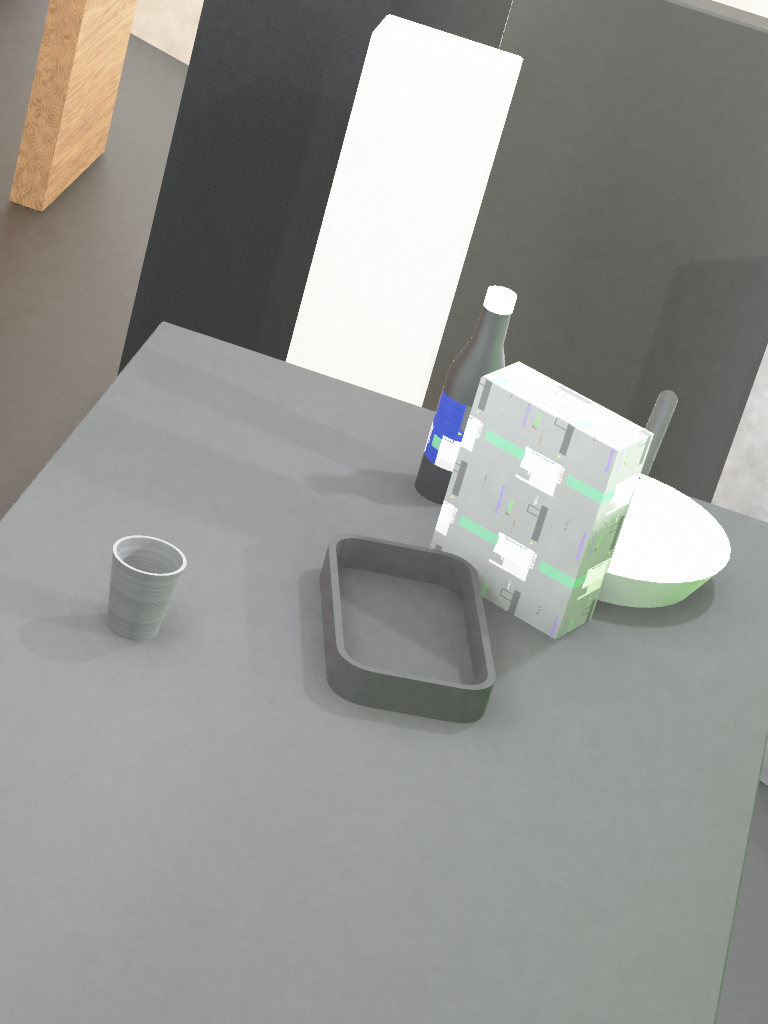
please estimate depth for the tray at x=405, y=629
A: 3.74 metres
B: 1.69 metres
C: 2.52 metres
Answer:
C
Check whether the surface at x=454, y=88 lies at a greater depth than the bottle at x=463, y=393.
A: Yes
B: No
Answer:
A
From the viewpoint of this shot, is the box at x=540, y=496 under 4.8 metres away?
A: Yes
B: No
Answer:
A
